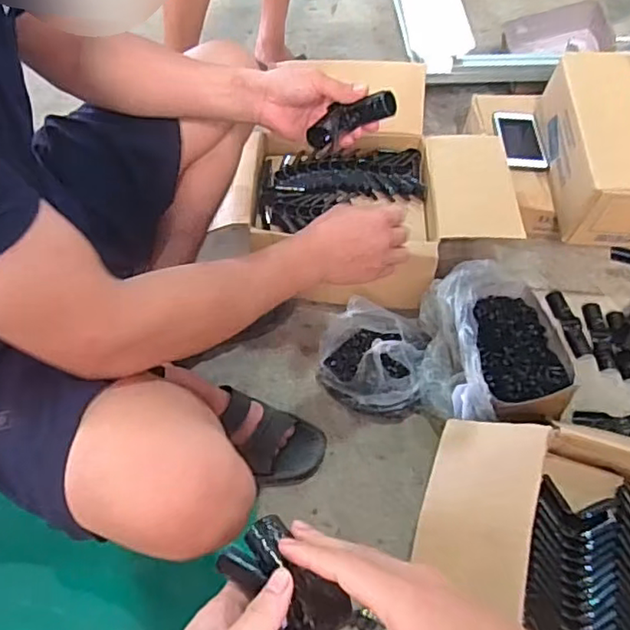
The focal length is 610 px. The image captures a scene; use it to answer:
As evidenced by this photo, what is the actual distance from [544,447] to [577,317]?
358mm

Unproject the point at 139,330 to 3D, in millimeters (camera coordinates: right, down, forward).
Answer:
(-144, 13, 490)

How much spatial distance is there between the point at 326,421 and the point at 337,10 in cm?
124.0

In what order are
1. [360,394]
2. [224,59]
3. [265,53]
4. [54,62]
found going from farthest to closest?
1. [265,53]
2. [360,394]
3. [224,59]
4. [54,62]

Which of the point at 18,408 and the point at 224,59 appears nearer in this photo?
the point at 18,408

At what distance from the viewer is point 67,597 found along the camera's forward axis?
2.563 feet

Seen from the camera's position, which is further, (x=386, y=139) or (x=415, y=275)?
(x=386, y=139)

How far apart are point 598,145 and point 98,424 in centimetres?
85.7

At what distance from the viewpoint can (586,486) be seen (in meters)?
0.780

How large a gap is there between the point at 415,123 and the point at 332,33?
0.616 metres

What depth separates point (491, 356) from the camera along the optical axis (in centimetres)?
93.9

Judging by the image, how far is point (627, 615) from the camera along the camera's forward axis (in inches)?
27.58

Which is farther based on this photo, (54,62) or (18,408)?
(54,62)

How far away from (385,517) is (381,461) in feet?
0.248

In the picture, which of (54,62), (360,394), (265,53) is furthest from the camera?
(265,53)

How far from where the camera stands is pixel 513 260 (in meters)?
1.115

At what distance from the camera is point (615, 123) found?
3.252 ft

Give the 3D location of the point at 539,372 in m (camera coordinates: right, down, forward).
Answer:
(0.327, 0.083, 0.920)

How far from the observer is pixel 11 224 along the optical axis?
44.3 centimetres

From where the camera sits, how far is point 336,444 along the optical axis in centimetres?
91.7

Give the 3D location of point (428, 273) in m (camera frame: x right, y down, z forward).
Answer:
(0.181, -0.068, 0.995)

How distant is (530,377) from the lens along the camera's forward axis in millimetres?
916

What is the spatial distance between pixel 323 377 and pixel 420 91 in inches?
22.60
